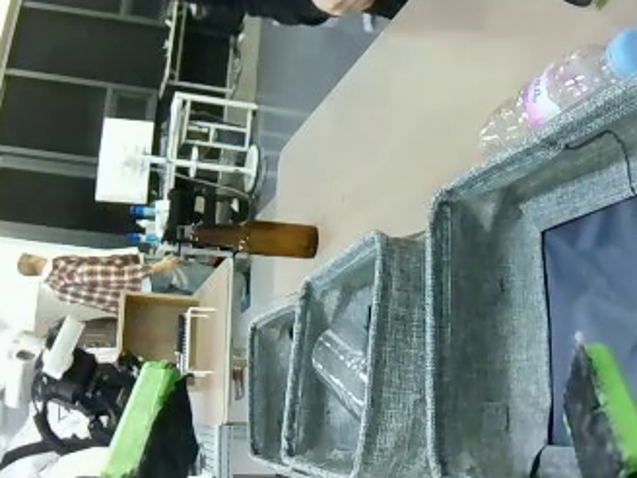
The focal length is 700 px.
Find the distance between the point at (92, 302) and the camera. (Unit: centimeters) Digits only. 473
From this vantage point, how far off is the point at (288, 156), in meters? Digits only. 1.30
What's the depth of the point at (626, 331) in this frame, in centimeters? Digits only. 42
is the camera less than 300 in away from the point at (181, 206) yes
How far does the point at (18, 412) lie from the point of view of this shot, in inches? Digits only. 34
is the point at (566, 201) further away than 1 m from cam no
